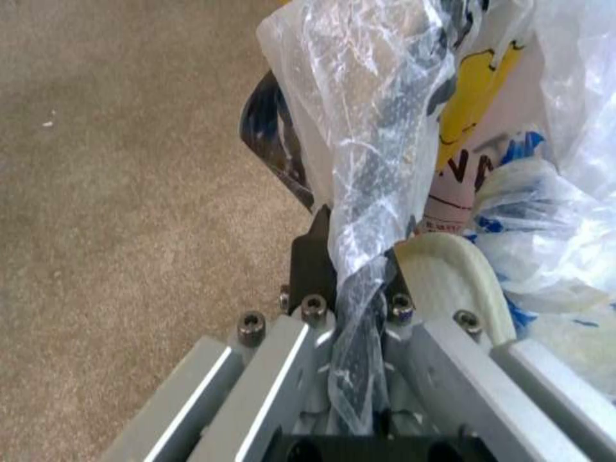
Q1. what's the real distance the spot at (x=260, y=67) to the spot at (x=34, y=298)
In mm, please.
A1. approx. 416 mm

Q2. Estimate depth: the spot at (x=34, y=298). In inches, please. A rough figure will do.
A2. approx. 13 in

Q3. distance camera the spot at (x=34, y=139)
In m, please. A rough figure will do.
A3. approx. 0.44 m

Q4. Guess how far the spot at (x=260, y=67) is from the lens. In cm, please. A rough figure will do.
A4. approx. 56 cm

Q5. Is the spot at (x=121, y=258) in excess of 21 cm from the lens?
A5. yes

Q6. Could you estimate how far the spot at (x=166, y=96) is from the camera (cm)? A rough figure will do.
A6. approx. 51 cm

